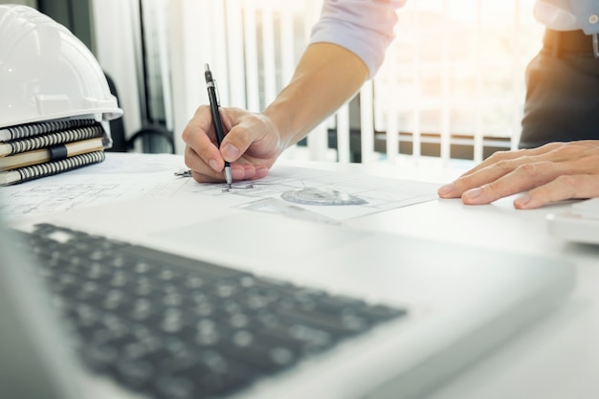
- the pen @ (x=216, y=117) max extent: 5.5 inches
- measured depth of the pen @ (x=216, y=117): 40.1 inches
